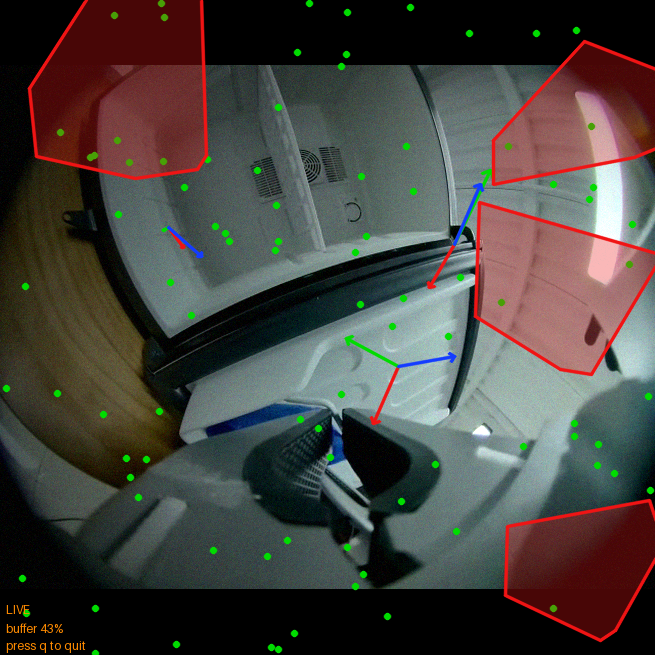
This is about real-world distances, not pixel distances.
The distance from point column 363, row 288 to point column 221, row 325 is 0.129 m.
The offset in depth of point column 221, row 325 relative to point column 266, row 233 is -0.169 m.
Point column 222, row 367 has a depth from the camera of 0.122 m.
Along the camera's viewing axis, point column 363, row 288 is 0.133 m out.
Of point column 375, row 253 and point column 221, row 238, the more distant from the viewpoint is point column 221, row 238.
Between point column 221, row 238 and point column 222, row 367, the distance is 0.300 m.
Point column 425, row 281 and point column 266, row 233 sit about 0.321 m from each other.
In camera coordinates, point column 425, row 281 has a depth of 0.144 m.
